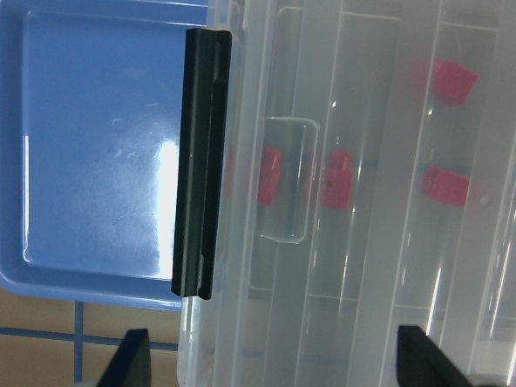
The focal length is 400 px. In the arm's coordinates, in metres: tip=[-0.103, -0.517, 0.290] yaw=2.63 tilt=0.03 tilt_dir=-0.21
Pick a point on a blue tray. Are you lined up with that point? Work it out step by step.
Blue tray: pixel (84, 56)
Spot straight below the gripper: (261, 211)
Gap right in the image ≈ -0.183 m
Gap up in the image ≈ 0.169 m
Image right, in the arm's axes = (cos(yaw), sin(yaw)) = (cos(2.63), sin(2.63)) = (-0.872, 0.490)
Image up, in the arm's axes = (-sin(yaw), cos(yaw)) = (-0.490, -0.872)
Move = gap right * image right + gap up * image up = -0.183 * (-0.872, 0.490) + 0.169 * (-0.490, -0.872) = (0.077, -0.237) m
Goal = tip + move = (-0.103, -0.517) + (0.077, -0.237) = (-0.026, -0.754) m
Distance to move = sqrt(0.077^2 + (-0.237)^2) = 0.249 m
Lined up (within 0.02 m)? 0.249 >= 0.02, so no
